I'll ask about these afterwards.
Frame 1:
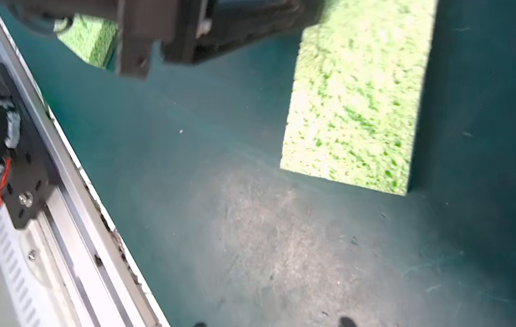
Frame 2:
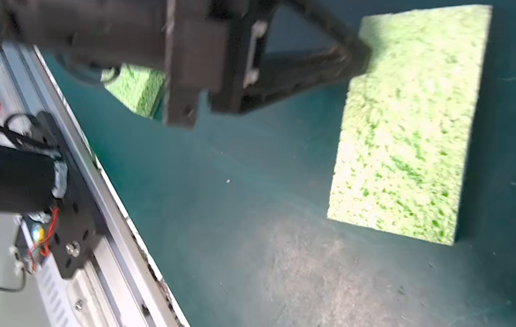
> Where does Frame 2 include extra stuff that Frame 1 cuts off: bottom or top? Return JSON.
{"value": "top"}
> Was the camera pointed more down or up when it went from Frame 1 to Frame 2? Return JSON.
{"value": "up"}
